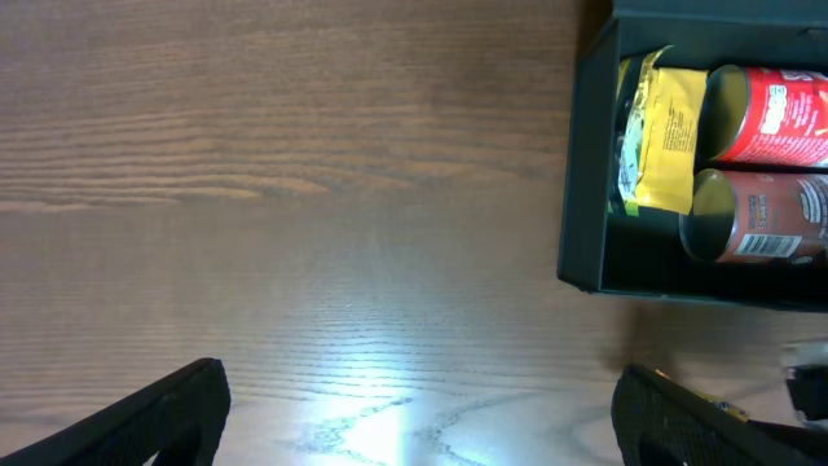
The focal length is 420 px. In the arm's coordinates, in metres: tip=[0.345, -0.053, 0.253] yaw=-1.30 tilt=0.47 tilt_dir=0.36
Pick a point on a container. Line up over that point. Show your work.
Container: at (754, 221)
Where the gripper would land: (429, 278)
Offset right in the picture ~ 0.214 m
Offset up in the picture ~ 0.047 m
Picture right, in the arm's axes = (cos(yaw), sin(yaw)) = (cos(-1.30), sin(-1.30)) = (0.267, -0.964)
Picture up, in the arm's axes = (-sin(yaw), cos(yaw)) = (0.964, 0.267)
Move = offset right * picture right + offset up * picture up = 0.214 * (0.267, -0.964) + 0.047 * (0.964, 0.267) = (0.102, -0.194) m
Target = tip + move = (0.345, -0.053) + (0.102, -0.194) = (0.447, -0.247) m
Length of the move = sqrt(0.102**2 + (-0.194)**2) = 0.219 m
Lined up already (within 0.02 m)? 0.219 >= 0.02, so no
